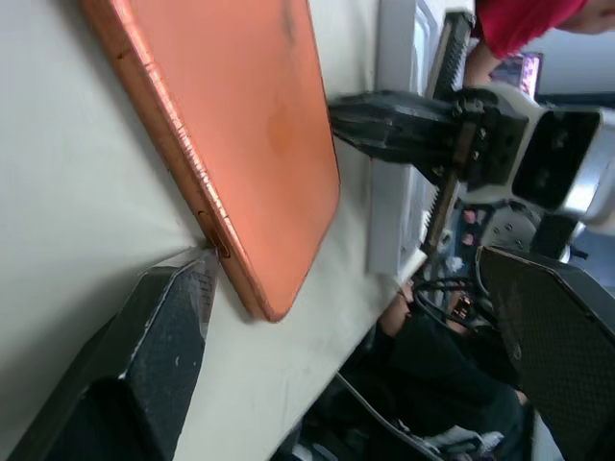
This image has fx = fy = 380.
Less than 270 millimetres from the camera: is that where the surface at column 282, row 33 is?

Yep.

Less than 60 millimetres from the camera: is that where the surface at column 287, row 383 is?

Nope.

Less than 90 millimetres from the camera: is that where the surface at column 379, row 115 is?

Nope.

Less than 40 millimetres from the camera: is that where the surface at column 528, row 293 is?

Nope.

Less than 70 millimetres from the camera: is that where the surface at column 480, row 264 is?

Nope.

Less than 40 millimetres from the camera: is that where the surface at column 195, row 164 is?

Nope.

